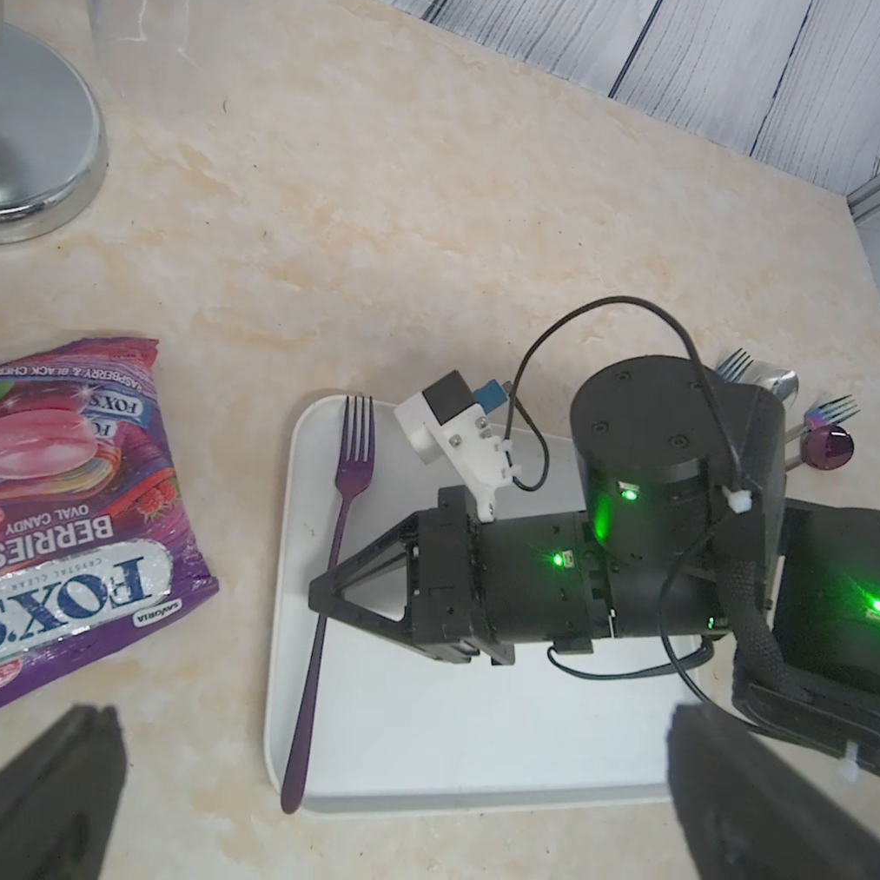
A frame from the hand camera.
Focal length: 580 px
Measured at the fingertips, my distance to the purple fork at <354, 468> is 26.6 cm.
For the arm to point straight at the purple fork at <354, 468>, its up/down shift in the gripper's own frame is 11.8 cm down.
